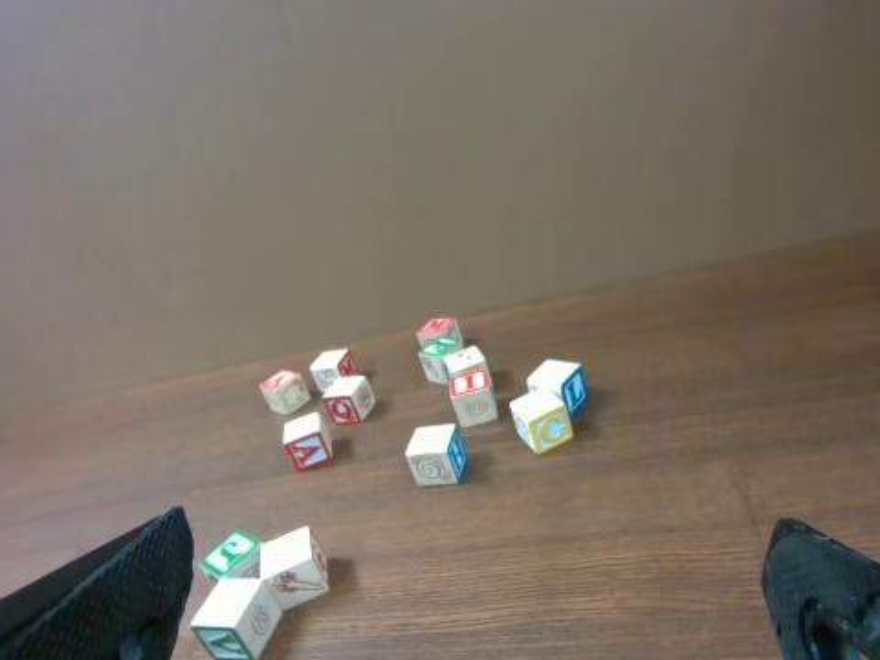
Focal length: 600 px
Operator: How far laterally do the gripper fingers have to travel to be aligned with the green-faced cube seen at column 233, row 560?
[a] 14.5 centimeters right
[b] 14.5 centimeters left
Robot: b
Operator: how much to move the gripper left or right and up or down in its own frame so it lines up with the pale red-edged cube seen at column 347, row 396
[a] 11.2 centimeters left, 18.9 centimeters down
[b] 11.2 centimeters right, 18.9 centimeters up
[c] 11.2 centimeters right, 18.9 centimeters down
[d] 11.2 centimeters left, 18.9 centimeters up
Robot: a
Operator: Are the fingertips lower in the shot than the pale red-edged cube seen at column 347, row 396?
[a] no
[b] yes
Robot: b
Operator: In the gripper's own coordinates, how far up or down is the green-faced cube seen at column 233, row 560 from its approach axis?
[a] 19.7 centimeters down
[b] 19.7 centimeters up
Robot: a
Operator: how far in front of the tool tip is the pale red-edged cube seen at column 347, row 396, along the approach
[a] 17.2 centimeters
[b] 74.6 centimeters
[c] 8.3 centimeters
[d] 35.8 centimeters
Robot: d
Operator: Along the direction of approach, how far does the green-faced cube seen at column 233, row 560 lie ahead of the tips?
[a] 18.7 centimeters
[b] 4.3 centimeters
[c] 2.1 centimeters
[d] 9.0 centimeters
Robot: a
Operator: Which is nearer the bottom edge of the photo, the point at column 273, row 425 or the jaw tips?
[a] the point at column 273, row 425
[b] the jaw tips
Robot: b
